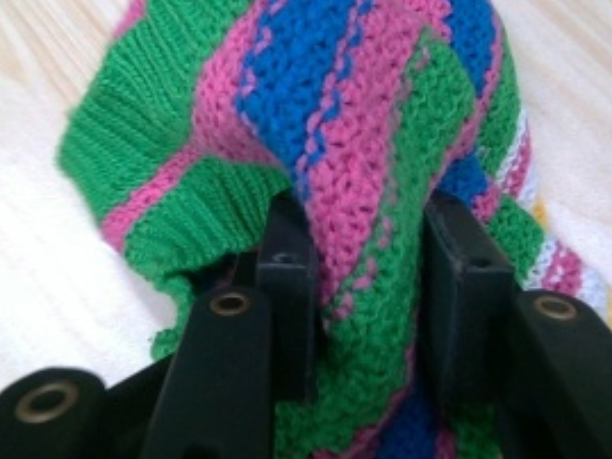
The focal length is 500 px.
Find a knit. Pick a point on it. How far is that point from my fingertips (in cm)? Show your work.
Where the fingertips would meet: pixel (352, 217), depth ≈ 11.2 cm
Knit: pixel (308, 69), depth ≈ 8.1 cm
Forward = object depth - fingertip depth = 8.1 - 11.2 = -3.1 cm
Right of the fingertips ≈ -1.0 cm
Down from the fingertips ≈ -2.6 cm
Total distance = √(forward² + right² + down²) = √((-3.1)² + (-1.0)² + (-2.6)²) = 4.2 cm
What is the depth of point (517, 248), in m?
0.099
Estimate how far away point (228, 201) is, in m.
0.111
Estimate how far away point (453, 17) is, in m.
0.096
